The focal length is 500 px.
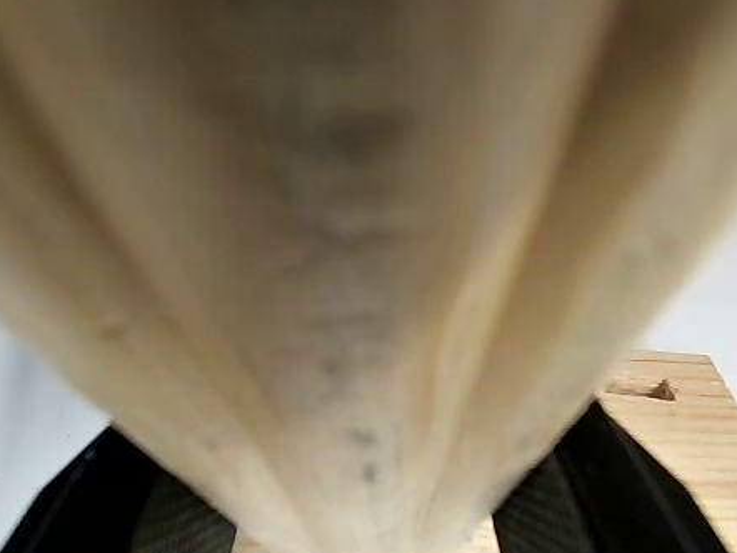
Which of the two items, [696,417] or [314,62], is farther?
[696,417]

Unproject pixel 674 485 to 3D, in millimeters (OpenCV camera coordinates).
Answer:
(35, 24, 56)

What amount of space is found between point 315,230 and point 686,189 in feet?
0.12

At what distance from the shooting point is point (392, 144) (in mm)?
48

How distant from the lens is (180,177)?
0.05 metres

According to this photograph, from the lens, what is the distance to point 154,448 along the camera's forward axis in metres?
0.06

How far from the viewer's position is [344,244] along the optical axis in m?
0.05

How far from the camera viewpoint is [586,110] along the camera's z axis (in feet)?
0.16

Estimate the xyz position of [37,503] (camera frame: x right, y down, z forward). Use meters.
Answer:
(-0.038, 0.026, 0.058)

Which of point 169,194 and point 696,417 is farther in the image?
point 696,417

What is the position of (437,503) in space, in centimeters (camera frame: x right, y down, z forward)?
(0.9, 3.0, 6.5)

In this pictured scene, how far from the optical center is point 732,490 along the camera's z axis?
14.0cm

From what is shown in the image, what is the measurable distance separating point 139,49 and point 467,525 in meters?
0.07

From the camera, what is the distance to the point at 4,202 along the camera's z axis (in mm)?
57

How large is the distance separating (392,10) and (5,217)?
4.6 centimetres

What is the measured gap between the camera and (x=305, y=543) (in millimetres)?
70

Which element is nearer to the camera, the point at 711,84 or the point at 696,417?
the point at 711,84

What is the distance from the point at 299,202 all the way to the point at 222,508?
4.4cm

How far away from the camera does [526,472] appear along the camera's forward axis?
6.4 centimetres

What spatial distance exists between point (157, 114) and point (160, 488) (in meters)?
0.04

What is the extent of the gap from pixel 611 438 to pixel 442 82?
4.5 cm
